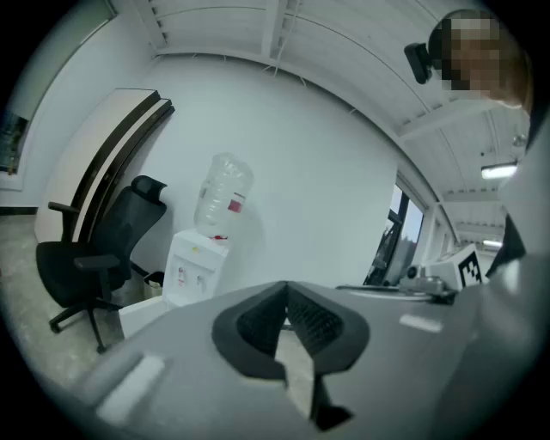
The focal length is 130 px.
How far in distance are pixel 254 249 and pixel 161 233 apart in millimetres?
855

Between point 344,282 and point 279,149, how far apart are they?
150.6 centimetres

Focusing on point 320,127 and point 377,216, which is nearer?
point 320,127

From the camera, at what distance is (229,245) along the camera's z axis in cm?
75.8

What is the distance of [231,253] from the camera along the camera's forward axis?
3.366ft

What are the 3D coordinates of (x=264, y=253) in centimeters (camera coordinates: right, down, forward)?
(-12.0, 28.8, 107.8)

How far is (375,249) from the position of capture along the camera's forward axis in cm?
133.3

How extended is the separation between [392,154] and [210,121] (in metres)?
2.239

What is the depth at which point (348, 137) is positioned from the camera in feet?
3.902

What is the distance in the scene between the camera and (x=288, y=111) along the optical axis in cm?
105.7

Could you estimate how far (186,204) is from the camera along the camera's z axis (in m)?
0.946

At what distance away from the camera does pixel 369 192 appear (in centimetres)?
127.1

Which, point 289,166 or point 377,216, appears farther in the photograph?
point 377,216

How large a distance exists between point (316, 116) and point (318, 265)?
4.990 ft

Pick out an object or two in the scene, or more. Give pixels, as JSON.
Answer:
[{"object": "water dispenser", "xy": [192, 265]}]

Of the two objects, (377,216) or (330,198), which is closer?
(330,198)

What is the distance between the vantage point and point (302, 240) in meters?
1.134

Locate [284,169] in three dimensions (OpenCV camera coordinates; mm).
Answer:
(50, -433, 1080)
